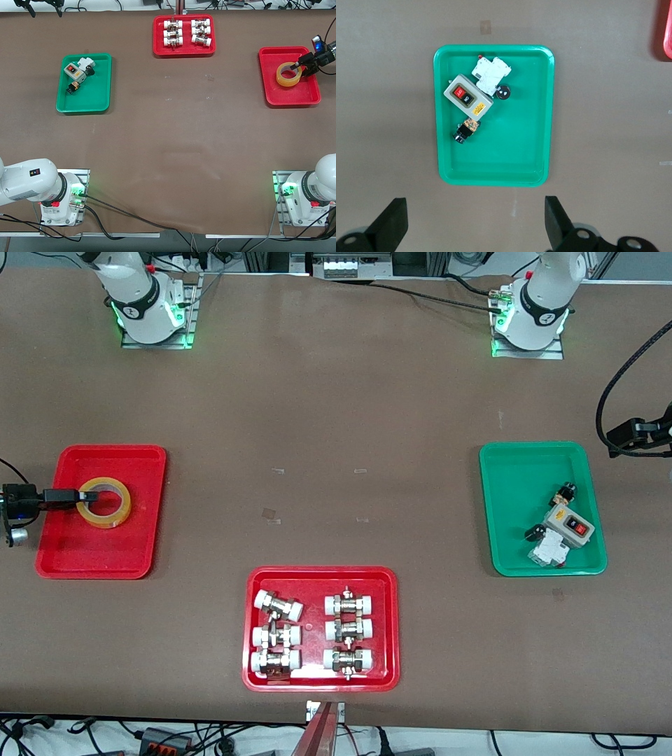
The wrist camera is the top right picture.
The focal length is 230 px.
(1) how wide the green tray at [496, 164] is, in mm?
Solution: 263 millimetres
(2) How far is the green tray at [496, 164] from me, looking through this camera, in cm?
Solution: 58.5 centimetres
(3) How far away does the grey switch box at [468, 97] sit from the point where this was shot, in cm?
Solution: 49.8 centimetres
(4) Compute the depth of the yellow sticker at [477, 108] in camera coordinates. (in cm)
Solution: 50.3 centimetres
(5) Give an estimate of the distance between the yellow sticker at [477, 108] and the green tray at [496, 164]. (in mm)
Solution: 166 millimetres
